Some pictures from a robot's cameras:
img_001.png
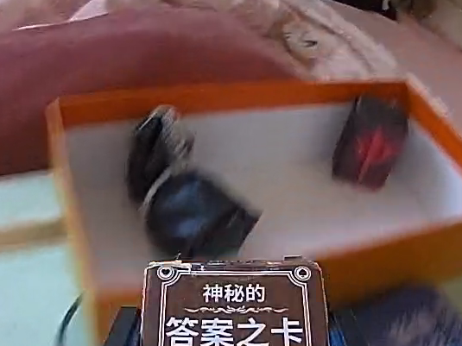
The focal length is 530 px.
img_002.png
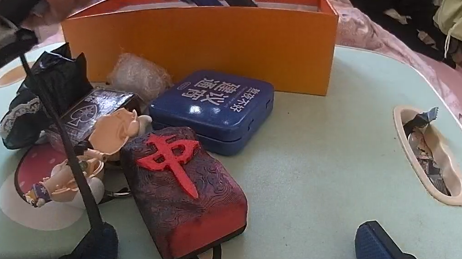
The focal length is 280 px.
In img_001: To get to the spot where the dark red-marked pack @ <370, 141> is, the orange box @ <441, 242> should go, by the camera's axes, 0.8in left, 2.3in up and 2.8in forward.
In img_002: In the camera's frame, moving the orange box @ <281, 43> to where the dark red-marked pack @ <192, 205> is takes 1.8in left, 3.8in down and 3.6in back.
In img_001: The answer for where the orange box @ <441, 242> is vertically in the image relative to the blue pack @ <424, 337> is up.
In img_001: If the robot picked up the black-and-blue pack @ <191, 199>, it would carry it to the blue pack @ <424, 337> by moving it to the right in the frame.
